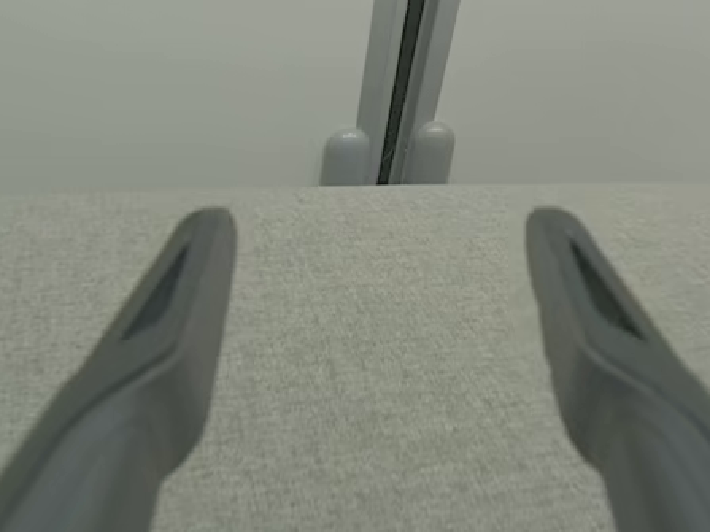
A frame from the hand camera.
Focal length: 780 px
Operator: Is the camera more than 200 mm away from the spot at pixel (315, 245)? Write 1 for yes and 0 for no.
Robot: 1
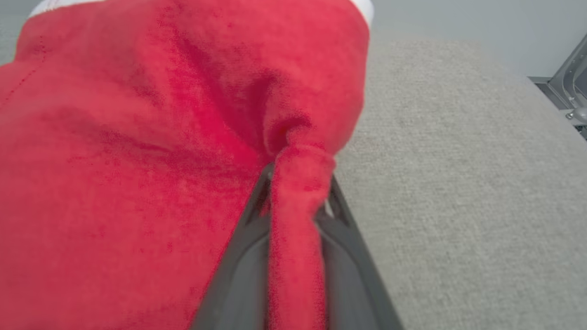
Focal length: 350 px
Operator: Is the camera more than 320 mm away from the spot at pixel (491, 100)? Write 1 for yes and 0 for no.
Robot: 0
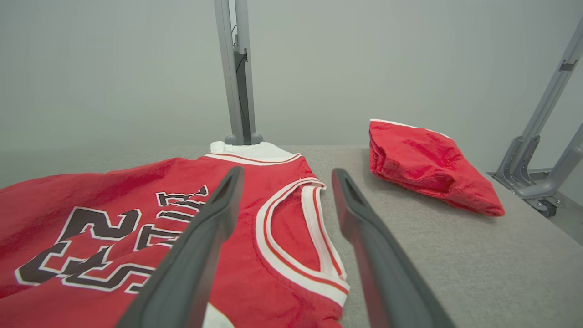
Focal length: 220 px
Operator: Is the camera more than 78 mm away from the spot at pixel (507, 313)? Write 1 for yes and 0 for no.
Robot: 1
